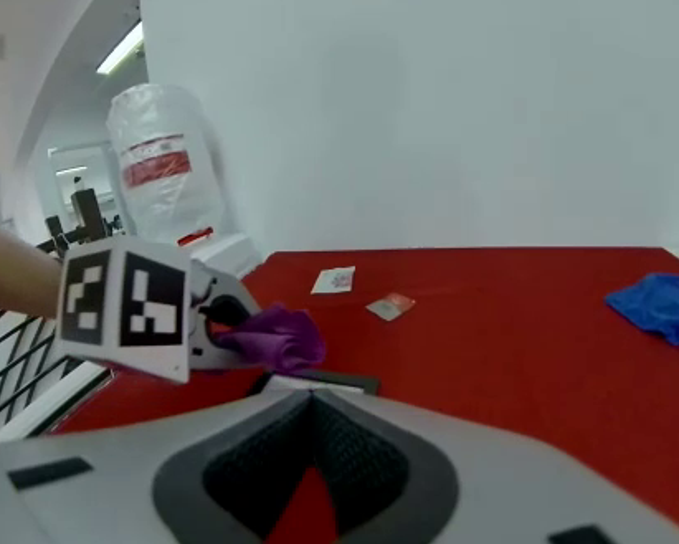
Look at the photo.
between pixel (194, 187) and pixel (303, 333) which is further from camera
pixel (194, 187)
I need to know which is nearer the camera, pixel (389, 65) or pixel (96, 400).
pixel (96, 400)
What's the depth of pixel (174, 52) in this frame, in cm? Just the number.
58.8
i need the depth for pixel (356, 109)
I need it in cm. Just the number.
56.7
